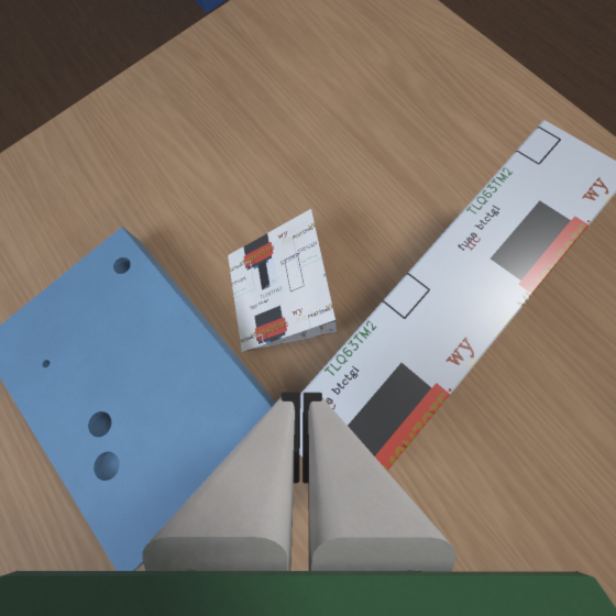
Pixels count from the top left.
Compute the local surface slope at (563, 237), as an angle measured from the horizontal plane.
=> 0 degrees
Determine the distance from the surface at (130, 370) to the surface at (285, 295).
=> 10.4 centimetres
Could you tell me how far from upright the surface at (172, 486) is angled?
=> 90 degrees
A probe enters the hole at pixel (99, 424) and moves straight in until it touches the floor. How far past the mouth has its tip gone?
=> 1.6 centimetres
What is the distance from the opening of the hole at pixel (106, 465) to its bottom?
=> 0.7 centimetres
